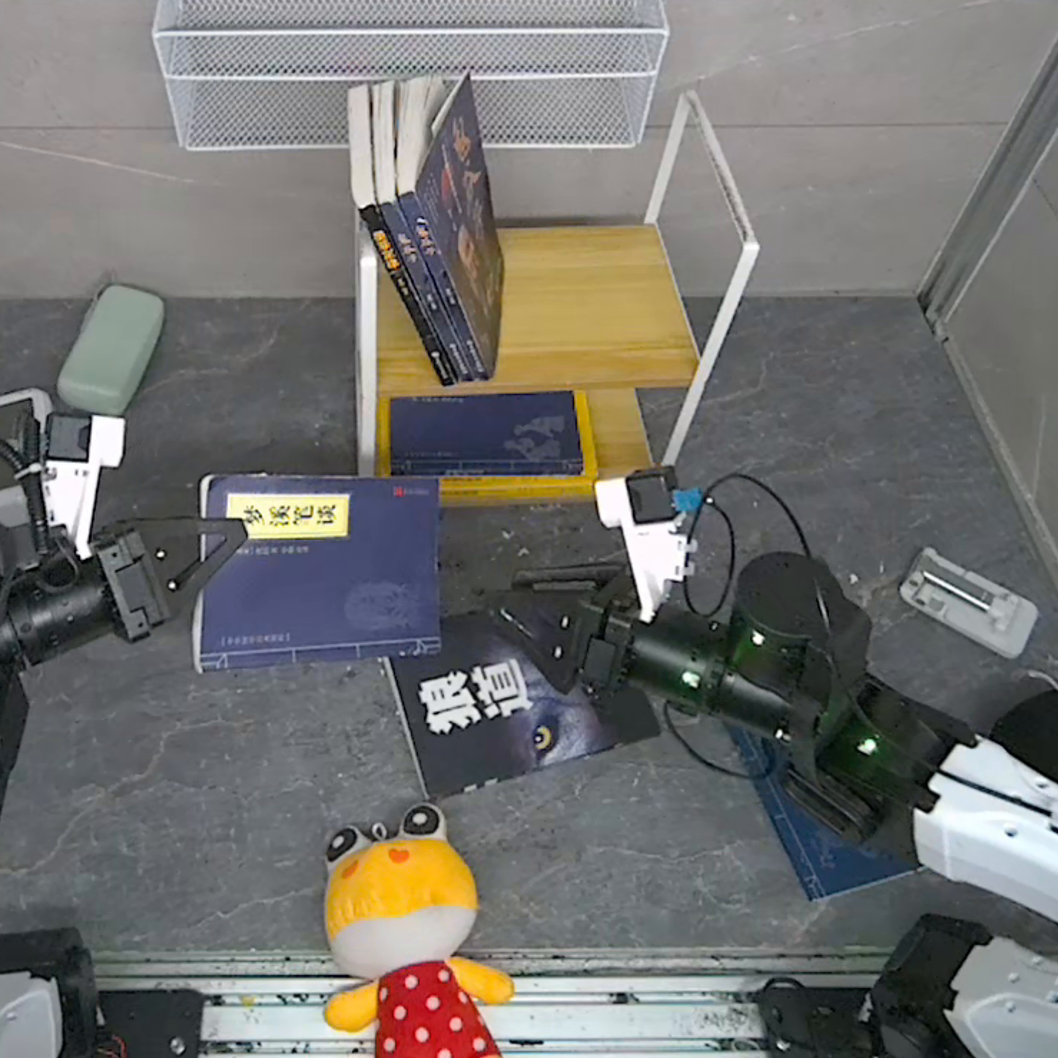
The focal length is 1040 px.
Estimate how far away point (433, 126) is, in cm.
78.7
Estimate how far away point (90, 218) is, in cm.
113.4
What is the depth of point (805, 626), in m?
0.559
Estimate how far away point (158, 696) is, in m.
0.923
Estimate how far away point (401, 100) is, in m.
0.823
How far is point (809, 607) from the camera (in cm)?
56.8
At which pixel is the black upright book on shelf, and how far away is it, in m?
(360, 119), 0.791 m
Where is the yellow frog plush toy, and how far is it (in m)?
(400, 899), 0.745 m
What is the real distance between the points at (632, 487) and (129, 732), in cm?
51.3
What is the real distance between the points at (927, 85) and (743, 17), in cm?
20.8
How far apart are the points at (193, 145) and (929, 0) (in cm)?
70.7
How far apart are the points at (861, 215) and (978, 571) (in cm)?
41.4
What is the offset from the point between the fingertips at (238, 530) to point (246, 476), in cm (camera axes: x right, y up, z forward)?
0.6, 3.7, 0.0
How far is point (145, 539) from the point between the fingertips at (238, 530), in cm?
7.2
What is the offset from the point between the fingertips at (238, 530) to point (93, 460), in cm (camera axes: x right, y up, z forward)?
-8.3, 5.1, -5.3
